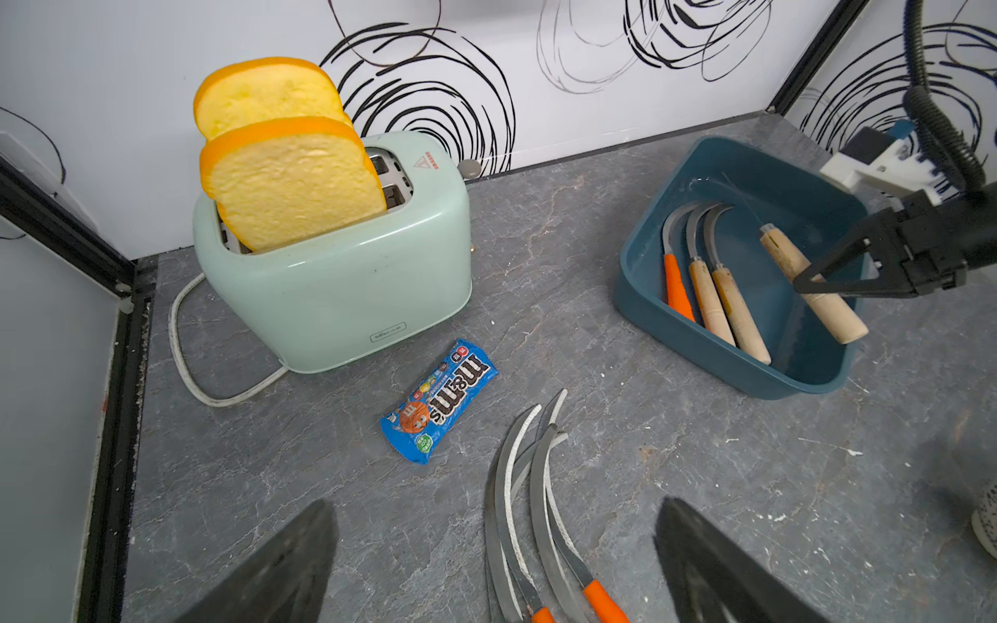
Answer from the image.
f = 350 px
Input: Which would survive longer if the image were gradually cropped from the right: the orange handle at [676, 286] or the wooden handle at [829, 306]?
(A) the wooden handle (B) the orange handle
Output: B
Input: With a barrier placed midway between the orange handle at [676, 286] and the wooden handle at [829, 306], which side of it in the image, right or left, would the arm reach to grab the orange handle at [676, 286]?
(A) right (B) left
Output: B
